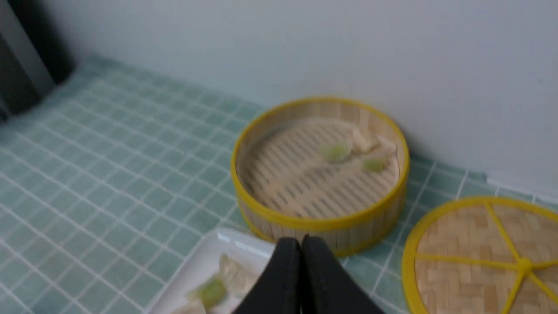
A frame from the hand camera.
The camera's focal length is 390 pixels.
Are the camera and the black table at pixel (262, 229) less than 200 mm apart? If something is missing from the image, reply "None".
None
Distance of the basket at pixel (320, 222) from the lens? Answer in a sentence. If something is missing from the image, reply "None".
From the viewpoint of this photo, the basket at pixel (320, 222) is 482 mm away.
Pixel (324, 170) — depth? Tell me briefly.
The distance from the camera to pixel (324, 170) is 587 mm.
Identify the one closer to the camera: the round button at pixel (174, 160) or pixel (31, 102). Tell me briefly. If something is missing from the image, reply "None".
None
